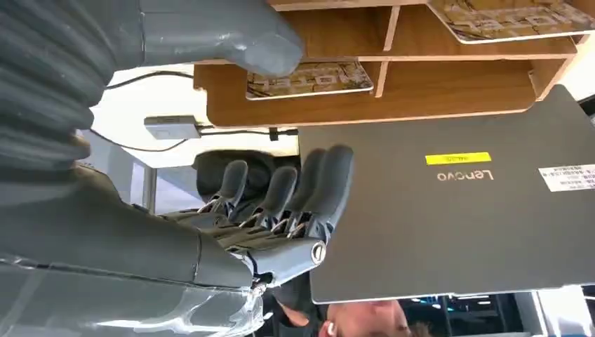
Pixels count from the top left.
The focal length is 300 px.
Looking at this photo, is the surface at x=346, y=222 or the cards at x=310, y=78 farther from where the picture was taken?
surface at x=346, y=222
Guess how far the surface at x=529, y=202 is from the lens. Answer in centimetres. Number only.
32.8
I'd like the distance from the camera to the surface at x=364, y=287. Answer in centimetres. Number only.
28.6
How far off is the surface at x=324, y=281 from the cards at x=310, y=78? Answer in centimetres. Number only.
21.2
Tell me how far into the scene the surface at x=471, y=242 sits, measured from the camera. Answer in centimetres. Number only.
30.7
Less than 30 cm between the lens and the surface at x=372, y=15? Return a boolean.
true
